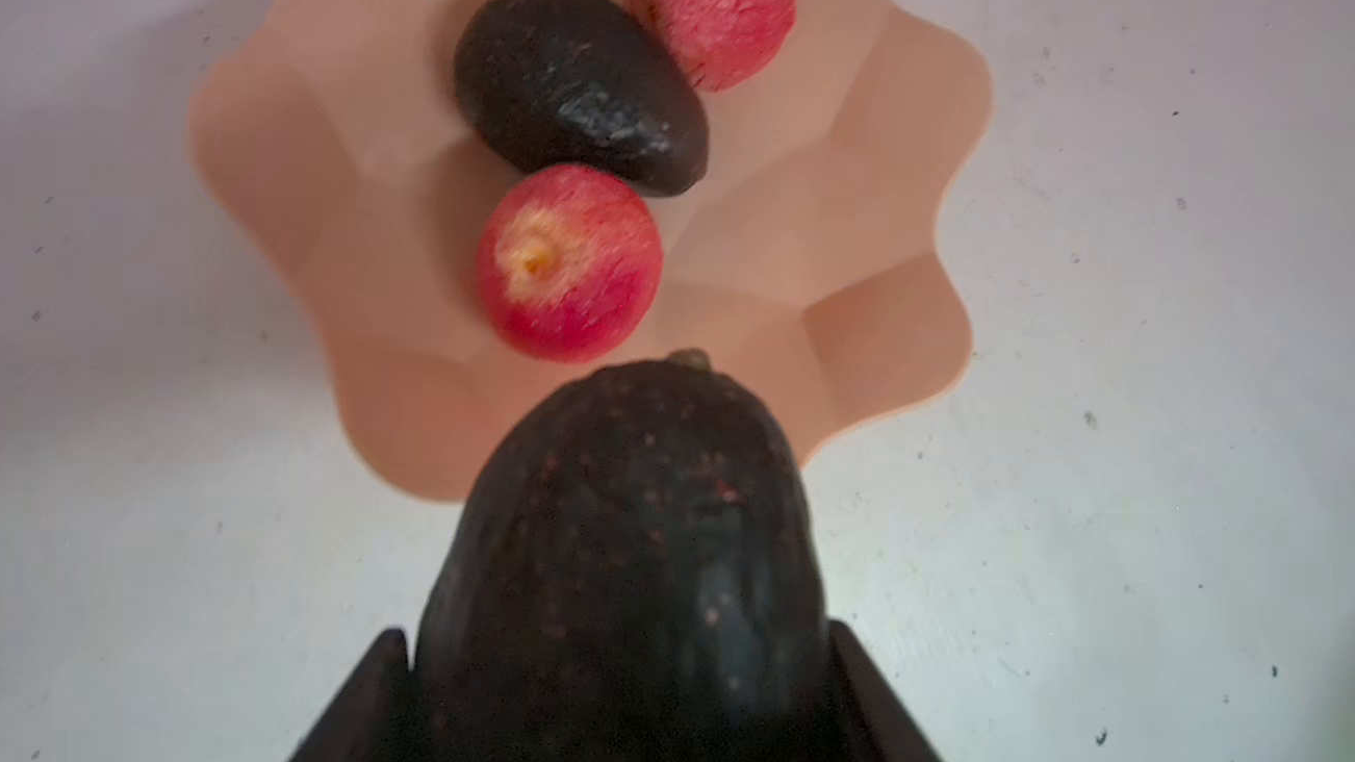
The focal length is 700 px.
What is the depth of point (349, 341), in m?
0.20
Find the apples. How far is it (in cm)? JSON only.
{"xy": [570, 275], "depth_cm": 20.3}
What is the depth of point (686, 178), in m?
0.24
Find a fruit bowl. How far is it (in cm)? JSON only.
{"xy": [898, 322], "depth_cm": 24.1}
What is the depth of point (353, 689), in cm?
8.3
